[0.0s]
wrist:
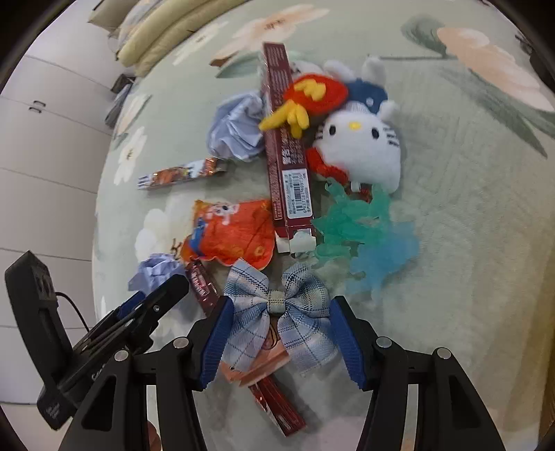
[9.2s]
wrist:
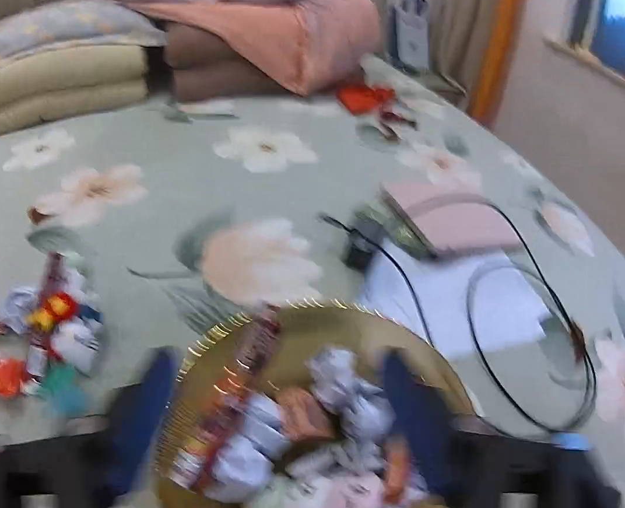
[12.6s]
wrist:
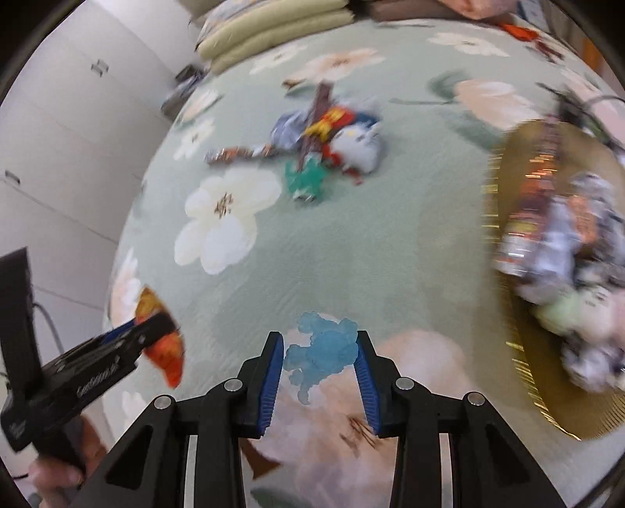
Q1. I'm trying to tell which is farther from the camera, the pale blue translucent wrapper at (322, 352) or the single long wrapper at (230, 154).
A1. The single long wrapper is further away.

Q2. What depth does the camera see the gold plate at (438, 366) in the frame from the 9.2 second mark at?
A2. It's roughly 297 mm from the lens.

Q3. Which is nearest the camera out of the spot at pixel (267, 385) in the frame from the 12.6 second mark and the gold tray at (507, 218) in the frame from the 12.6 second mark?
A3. That's the spot at pixel (267, 385) in the frame from the 12.6 second mark.

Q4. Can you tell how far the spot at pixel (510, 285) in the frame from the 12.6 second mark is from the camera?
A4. Roughly 114 mm from the viewpoint.

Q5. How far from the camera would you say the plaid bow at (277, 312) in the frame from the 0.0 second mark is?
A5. Roughly 113 mm from the viewpoint.

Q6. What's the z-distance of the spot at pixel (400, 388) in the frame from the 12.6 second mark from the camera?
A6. About 72 mm.

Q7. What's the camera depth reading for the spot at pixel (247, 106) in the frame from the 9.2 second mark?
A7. Depth: 850 mm.

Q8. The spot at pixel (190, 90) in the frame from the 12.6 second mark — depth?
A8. Somewhere near 999 mm.

